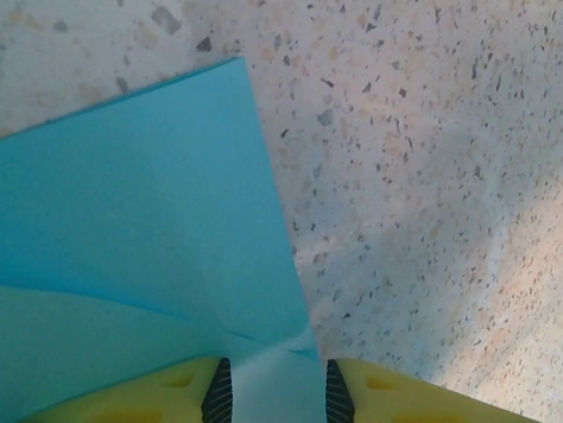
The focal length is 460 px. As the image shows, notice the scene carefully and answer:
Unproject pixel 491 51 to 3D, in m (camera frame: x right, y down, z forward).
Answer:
(0.063, -0.048, 0.139)

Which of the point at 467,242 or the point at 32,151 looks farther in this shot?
the point at 467,242

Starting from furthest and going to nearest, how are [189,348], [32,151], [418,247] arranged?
[418,247] > [189,348] > [32,151]

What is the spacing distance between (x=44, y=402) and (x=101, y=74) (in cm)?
5.1

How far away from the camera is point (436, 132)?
0.423 ft

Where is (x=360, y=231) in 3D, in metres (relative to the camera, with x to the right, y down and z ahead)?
(0.020, 0.005, 0.115)

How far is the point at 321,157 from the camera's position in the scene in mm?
101

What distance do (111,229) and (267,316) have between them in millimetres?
40

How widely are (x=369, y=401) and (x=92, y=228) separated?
50mm

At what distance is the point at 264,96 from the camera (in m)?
0.09

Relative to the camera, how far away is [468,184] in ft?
0.48

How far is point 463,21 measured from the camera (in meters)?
0.13

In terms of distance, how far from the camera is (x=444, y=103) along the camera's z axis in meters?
0.13

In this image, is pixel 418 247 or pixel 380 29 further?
pixel 418 247

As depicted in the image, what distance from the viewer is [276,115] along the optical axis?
91 millimetres

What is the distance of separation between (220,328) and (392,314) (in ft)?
0.20

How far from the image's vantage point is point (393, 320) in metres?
0.13
